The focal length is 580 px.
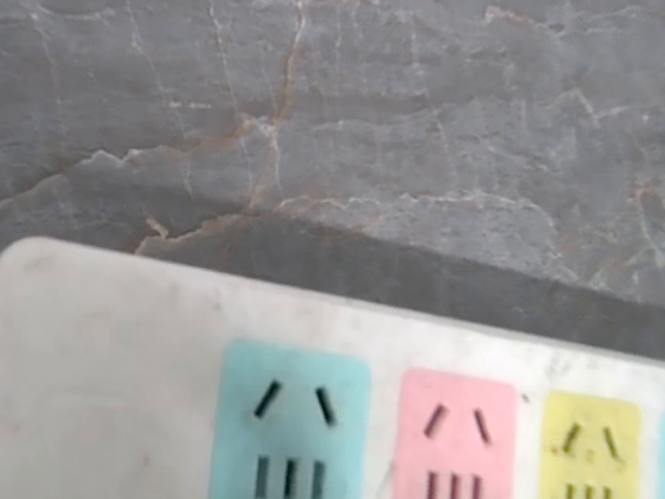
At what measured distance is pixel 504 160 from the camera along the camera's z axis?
0.205 meters

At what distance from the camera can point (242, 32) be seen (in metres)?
0.156

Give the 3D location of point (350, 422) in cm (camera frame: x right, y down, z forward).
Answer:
(0.3, 3.4, 12.4)

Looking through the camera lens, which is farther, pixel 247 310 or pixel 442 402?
pixel 442 402

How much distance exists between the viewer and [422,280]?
0.181m

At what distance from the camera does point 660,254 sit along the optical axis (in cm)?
24.2

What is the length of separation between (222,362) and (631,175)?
0.179 m

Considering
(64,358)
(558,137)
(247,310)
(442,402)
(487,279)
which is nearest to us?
(64,358)

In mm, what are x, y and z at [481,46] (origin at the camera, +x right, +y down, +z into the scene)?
(42, -58, 205)

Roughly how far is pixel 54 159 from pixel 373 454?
0.305 ft

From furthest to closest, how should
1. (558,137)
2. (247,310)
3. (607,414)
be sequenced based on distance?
(558,137)
(607,414)
(247,310)

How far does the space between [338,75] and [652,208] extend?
0.130 m

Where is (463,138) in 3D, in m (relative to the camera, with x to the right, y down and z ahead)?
(0.036, -0.030, 0.197)

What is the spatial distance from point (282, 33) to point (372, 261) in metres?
0.063

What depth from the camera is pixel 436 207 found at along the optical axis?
0.187 m

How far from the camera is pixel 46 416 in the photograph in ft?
0.289

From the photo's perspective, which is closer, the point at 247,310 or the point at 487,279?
the point at 247,310

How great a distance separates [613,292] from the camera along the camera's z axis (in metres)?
0.226

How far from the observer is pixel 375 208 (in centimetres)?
17.4

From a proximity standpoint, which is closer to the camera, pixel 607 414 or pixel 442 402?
pixel 442 402

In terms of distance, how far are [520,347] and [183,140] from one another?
0.306 feet

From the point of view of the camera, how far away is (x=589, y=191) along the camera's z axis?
22.5 centimetres

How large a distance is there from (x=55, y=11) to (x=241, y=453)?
0.337ft
